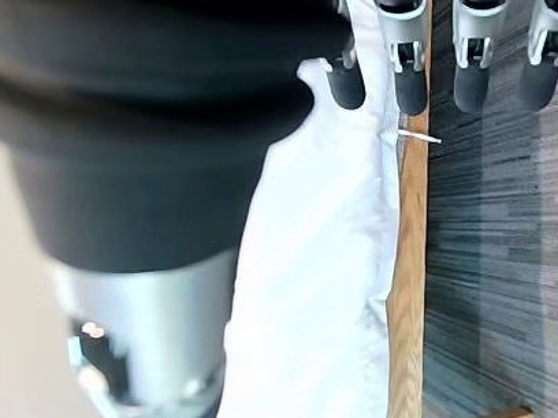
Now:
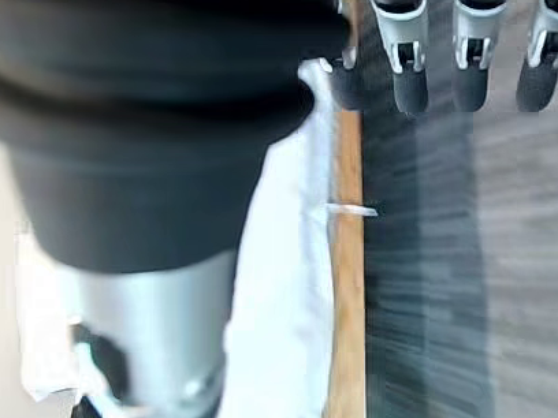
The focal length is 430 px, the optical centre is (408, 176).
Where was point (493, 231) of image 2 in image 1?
[551, 171]
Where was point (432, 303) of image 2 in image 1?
[489, 242]
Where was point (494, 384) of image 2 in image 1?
[544, 312]
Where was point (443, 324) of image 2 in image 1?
[499, 260]
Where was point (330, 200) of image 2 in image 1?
[400, 126]
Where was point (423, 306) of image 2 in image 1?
[480, 245]
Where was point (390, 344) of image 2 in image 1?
[447, 282]
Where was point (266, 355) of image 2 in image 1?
[342, 243]
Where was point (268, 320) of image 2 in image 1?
[346, 214]
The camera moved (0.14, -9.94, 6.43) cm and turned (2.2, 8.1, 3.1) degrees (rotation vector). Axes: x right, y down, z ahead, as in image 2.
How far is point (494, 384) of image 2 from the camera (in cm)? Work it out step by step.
Same point in image 1: (544, 312)
Lens distortion: small
With the camera's turn undone = (544, 312) rotated by (-2.2, -8.1, -3.1) degrees = (488, 319)
Parallax in y = 319 - 384 = -65 px
Pixels from centre = 319 - 176 = 143 px
Depth = (focal length * move down - pixels from centre * move ahead) / parallax = (430 * (-9.94) - 143 * 6.43) / (-65) = (-4274.2 - 919.49) / (-65) = -5193.69 / (-65) = 79.9 cm
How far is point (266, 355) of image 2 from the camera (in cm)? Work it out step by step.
Same point in image 1: (342, 243)
Lens distortion: small
With the camera's turn undone = (342, 243) rotated by (-2.2, -8.1, -3.1) degrees = (282, 268)
Parallax in y = 268 - 355 = -87 px
Pixels from centre = 268 - 176 = 92 px
Depth = (focal length * move down - pixels from centre * move ahead) / parallax = (430 * (-9.94) - 92 * 6.43) / (-87) = (-4274.2 - 591.56) / (-87) = -4865.76 / (-87) = 55.9 cm
